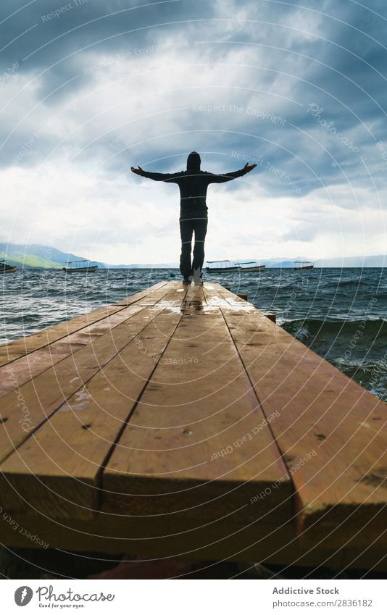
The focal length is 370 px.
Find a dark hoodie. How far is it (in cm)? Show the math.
Location: (193, 185)
Edge pixels: (143, 177), (244, 174)
Apparent span = sqrt((244 - 143)^2 + (177 - 174)^2) = 101 px
Physical span: about 136.2 cm
Distance = focal length * physical span / apparent span = 370 * 136.2 / 101 = 499.0 cm
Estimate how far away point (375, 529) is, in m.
1.271
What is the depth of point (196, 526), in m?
1.313
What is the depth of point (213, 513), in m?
1.303
